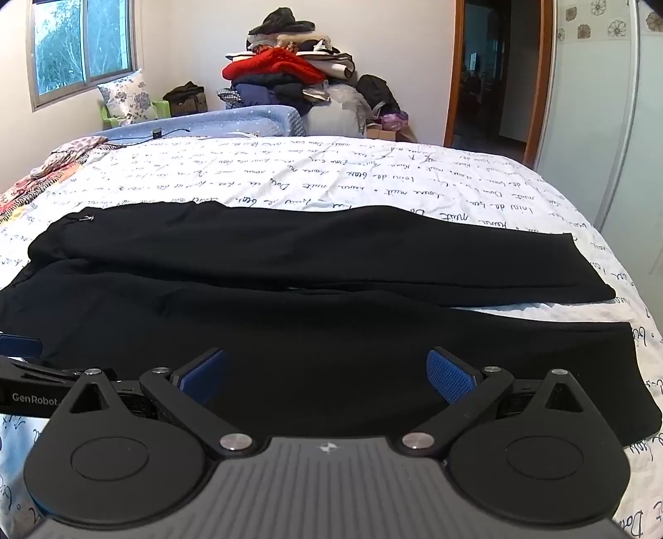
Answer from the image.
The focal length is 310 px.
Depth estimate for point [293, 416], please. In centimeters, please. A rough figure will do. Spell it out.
seventeen centimetres
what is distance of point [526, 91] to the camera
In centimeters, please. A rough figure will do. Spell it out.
two hundred sixty-four centimetres
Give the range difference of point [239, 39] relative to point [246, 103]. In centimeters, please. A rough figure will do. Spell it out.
thirty-four centimetres
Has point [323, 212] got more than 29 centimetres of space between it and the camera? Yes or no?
yes
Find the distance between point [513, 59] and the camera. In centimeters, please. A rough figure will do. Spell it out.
two hundred sixty-two centimetres
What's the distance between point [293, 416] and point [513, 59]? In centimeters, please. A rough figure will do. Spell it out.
four hundred thirty-nine centimetres
